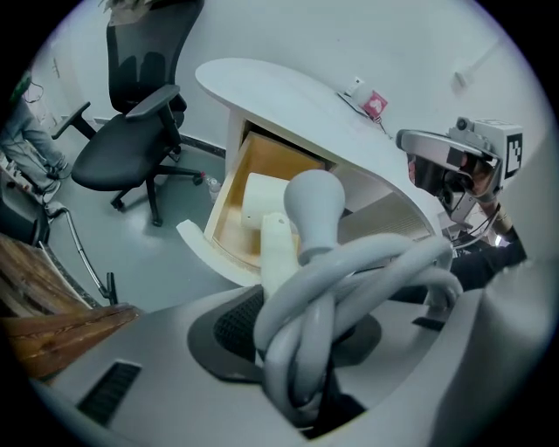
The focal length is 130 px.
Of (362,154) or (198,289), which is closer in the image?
(362,154)

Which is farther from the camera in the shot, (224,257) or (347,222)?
(347,222)

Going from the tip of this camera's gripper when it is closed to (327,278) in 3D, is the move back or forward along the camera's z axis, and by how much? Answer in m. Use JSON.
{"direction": "back", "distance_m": 0.066}

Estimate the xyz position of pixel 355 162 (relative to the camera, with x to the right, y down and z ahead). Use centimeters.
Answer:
(10.8, -8.5, 16.4)

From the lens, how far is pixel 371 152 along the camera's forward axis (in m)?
0.22

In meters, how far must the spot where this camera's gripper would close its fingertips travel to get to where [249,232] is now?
0.22

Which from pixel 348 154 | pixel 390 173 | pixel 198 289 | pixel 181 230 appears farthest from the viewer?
pixel 198 289

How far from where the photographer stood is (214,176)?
33.69 inches

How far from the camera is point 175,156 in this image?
24.76 inches

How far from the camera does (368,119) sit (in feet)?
1.38

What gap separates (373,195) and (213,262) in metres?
1.18

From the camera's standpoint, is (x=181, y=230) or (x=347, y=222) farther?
(x=347, y=222)

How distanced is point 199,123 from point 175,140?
1.475ft

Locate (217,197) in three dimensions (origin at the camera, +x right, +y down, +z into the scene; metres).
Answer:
(-0.105, -0.042, 0.211)

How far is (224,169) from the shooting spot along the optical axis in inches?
35.49

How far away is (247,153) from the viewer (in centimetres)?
29.4

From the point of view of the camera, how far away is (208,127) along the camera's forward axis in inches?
28.41

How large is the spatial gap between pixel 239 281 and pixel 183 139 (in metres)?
1.22

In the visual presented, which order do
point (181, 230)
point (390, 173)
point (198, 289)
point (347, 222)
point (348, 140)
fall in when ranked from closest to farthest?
point (181, 230) < point (348, 140) < point (390, 173) < point (198, 289) < point (347, 222)

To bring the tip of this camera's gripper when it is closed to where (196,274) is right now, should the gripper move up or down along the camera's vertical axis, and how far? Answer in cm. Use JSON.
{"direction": "down", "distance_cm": 24.2}

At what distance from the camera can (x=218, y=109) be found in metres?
0.61

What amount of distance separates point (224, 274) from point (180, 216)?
2.642 ft

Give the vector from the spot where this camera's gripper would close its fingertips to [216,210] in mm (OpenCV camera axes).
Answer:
(-112, -72, 93)

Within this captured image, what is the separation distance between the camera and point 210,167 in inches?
34.10

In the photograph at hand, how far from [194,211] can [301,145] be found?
31.99 inches

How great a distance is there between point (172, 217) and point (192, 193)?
0.666 feet

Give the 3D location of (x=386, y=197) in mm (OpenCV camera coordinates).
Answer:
(593, -137, 610)
